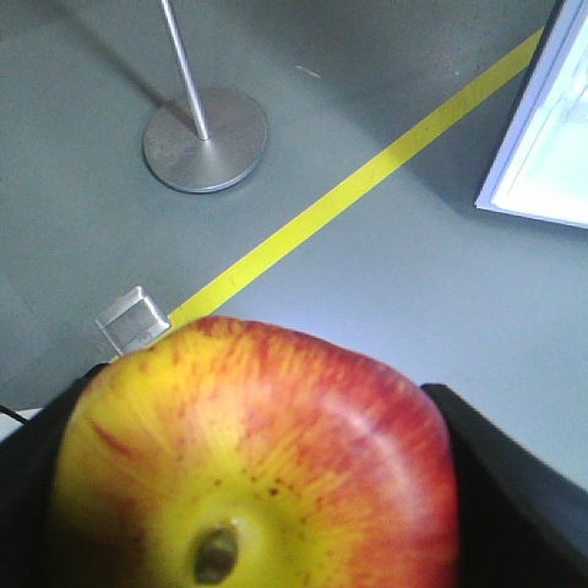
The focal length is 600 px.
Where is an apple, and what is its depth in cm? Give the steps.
Location: (241, 453)
Edge pixels: (59, 452), (450, 452)
Apparent span = 450 - 59 = 391 px
True span ≈ 6.0 cm
Depth = focal length × true span / apparent span = 600 × 6.0 / 391 = 9.2 cm
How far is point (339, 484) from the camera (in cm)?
8.7
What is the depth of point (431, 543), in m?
0.09
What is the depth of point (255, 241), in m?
1.28
